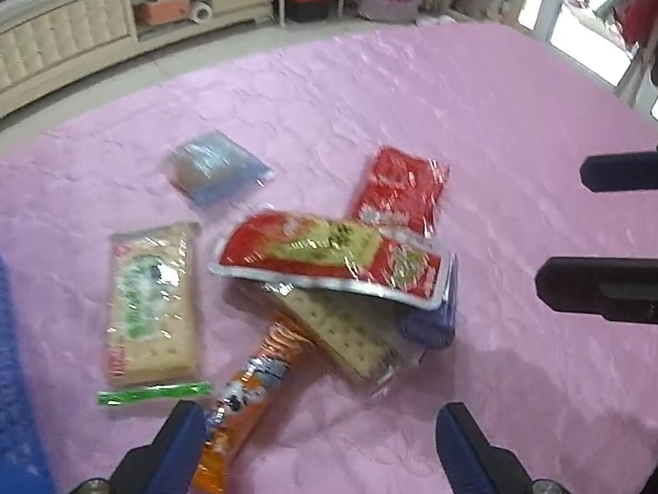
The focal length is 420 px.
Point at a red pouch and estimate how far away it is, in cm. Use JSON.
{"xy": [400, 187], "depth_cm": 30.7}
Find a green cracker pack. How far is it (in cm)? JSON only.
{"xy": [156, 303], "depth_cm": 23.7}
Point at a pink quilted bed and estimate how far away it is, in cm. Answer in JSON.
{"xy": [448, 126], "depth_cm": 37.6}
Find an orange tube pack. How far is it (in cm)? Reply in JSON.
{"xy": [244, 405], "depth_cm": 19.6}
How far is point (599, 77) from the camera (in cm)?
138.6
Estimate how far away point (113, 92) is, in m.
1.16
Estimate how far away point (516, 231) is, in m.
0.30
